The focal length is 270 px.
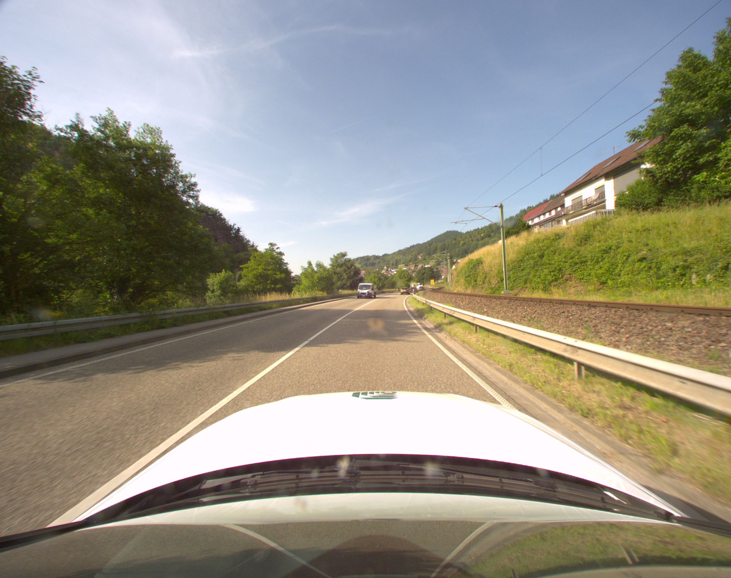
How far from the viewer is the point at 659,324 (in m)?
5.56

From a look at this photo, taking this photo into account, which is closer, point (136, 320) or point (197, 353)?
point (197, 353)

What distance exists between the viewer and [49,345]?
21.8ft

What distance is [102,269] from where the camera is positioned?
1193 cm

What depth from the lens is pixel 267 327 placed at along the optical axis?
10.5m

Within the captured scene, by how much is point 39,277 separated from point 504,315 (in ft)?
55.6

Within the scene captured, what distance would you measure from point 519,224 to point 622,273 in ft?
120

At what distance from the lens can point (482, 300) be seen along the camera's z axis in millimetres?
14812

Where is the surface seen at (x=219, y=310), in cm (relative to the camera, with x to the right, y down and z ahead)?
(-762, 116, 1384)

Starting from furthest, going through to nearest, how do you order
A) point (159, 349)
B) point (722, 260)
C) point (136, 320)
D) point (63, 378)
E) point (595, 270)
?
point (595, 270), point (722, 260), point (136, 320), point (159, 349), point (63, 378)

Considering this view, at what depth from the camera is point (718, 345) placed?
4.39 m

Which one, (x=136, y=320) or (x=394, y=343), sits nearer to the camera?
(x=394, y=343)

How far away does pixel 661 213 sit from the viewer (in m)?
19.4

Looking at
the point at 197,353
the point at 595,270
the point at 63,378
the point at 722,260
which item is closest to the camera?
the point at 63,378

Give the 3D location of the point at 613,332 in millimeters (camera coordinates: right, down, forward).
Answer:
(5497, 1001, 6184)

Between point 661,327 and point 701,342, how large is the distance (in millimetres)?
855

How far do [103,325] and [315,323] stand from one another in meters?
6.73

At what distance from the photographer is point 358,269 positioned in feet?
182

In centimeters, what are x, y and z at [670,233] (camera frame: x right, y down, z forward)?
(1637, -290, 1492)

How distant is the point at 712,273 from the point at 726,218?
3.57 metres

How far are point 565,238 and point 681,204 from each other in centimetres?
658

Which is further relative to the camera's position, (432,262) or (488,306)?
(432,262)

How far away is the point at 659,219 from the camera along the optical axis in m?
16.7
